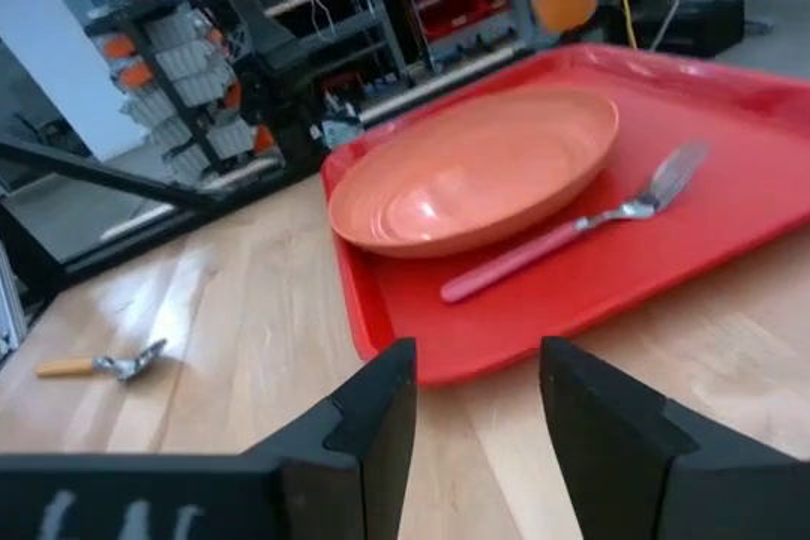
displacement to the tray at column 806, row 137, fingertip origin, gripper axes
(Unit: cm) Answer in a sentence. Go 23.7 cm to the right, 2.9 cm up and 23.2 cm forward.
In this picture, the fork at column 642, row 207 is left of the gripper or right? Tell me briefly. right
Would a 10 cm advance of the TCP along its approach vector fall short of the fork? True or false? True.
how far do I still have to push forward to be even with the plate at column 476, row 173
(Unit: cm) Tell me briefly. 35.0 cm forward.
